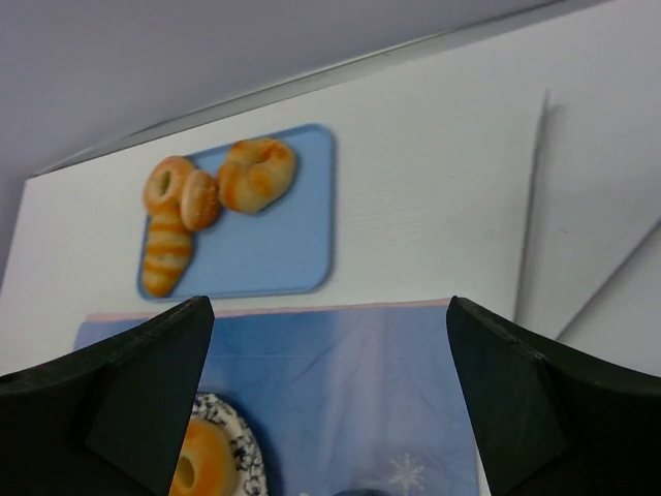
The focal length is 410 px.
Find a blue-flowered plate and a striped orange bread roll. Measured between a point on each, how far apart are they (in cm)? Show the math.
Blue-flowered plate: pixel (210, 408), depth ≈ 47.1 cm
Striped orange bread roll: pixel (258, 169), depth ≈ 50.1 cm
Difference in the image plane ≈ 28.7 cm
Depth difference = 50.1 - 47.1 = 3.0 cm
Total distance = √(difference in the image plane² + depth difference²) = √(28.7² + 3.0²) = 28.9 cm
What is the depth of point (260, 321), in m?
0.486
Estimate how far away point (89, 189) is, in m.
0.714
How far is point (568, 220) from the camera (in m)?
0.374
